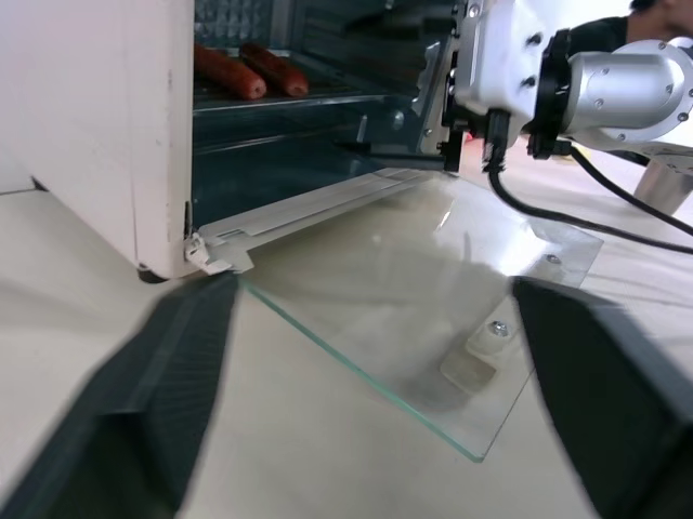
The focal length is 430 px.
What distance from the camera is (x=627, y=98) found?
237 mm

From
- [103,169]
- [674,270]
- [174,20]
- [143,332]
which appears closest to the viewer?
[143,332]

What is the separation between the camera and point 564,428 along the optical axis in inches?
3.01

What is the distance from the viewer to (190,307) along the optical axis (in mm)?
74

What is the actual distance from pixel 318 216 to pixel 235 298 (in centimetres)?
15.2

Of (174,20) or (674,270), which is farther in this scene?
(674,270)

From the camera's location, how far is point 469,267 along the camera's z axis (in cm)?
30.6

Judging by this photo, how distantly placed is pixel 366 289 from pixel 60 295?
16.5cm

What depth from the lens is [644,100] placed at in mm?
237

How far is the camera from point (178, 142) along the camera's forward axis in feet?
0.564

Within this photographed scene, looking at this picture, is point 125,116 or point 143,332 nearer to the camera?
point 143,332

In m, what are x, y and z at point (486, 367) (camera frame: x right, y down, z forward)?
(0.074, 0.056, 0.224)

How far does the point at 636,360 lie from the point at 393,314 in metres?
0.187

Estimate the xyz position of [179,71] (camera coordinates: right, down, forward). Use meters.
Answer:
(-0.061, -0.070, 0.156)

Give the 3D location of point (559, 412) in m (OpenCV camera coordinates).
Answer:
(0.039, 0.028, 0.078)

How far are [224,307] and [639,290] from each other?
13.53 inches

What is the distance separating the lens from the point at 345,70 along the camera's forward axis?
0.343m

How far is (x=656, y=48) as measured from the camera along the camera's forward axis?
238mm

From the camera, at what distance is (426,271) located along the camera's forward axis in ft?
0.959

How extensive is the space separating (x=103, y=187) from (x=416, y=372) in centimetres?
18.1

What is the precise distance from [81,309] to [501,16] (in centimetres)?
25.2

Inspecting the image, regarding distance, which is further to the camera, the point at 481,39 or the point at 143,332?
the point at 481,39

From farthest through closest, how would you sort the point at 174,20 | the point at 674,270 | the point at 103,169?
the point at 674,270, the point at 103,169, the point at 174,20
